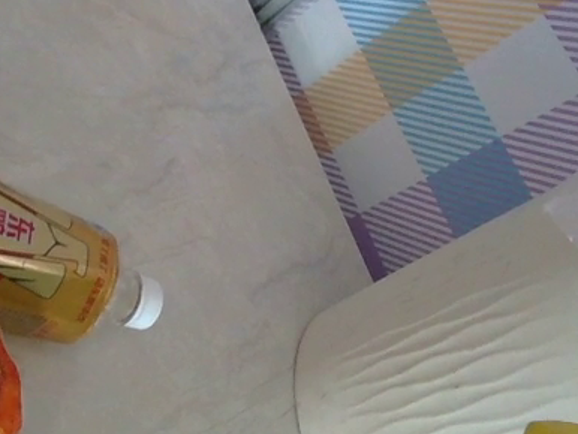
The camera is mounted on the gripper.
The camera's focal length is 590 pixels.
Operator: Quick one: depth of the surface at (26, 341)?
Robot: roughly 29.7 cm
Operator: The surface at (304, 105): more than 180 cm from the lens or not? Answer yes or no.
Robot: no
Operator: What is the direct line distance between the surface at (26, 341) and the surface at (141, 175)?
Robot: roughly 16.6 cm
